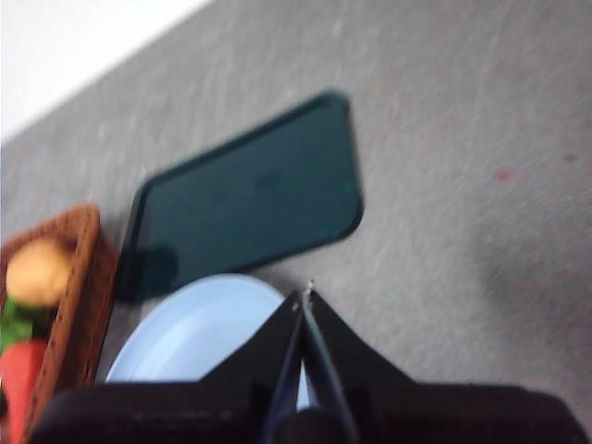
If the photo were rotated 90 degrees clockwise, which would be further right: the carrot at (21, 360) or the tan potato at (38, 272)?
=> the tan potato
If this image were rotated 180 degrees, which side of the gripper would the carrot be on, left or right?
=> right
